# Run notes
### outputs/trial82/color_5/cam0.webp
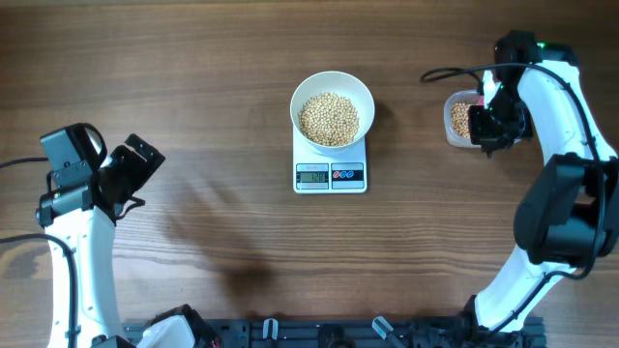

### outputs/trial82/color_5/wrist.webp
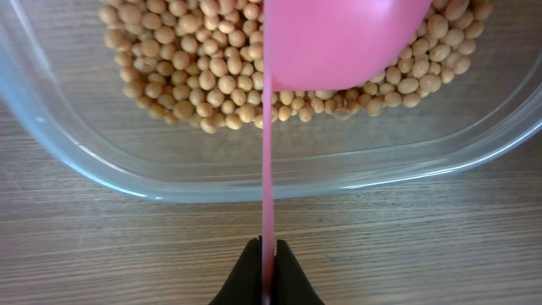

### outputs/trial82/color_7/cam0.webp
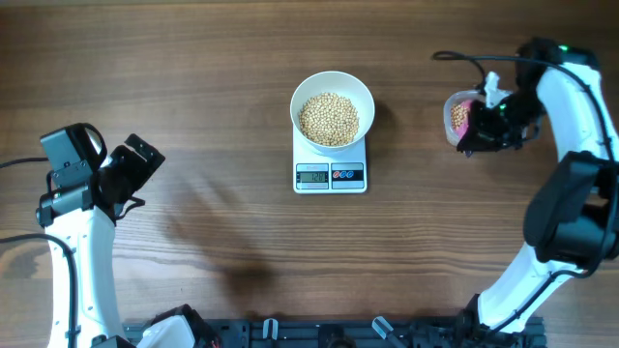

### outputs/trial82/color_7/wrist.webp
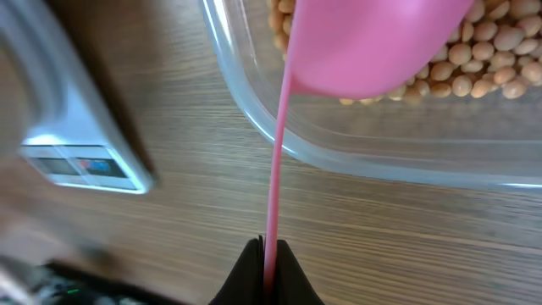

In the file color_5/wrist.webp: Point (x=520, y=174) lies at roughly 19.7 centimeters from the camera.
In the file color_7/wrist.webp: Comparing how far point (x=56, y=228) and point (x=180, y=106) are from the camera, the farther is point (x=56, y=228).
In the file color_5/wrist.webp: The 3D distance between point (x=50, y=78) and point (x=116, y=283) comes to 17.6 centimeters.
